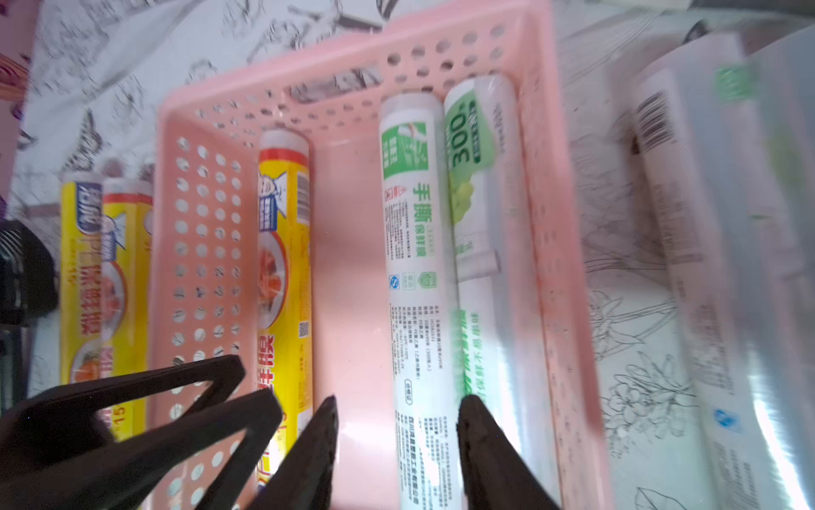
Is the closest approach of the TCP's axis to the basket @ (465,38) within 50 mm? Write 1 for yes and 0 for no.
0
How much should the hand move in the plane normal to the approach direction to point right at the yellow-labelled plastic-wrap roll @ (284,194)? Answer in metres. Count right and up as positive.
[-0.092, 0.025]
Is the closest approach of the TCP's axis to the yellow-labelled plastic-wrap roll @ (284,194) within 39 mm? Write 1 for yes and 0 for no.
0
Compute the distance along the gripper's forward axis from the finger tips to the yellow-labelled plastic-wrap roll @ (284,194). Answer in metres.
0.154
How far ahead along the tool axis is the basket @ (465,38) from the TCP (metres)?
0.131
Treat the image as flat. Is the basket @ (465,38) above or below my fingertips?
above
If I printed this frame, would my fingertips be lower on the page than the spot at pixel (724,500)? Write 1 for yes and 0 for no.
0
